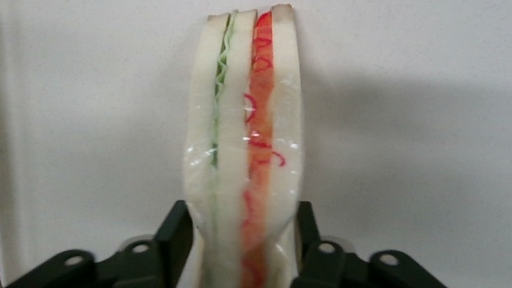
- the tray at 429,65 forward offset from fingertips along the gripper's axis: 0.04 meters
- up/down move to align with the sandwich at 251,146 (tool frame): 0.04 meters up
- shift to point the gripper at the tray at 429,65: 0.10 meters to the right / 0.07 meters up
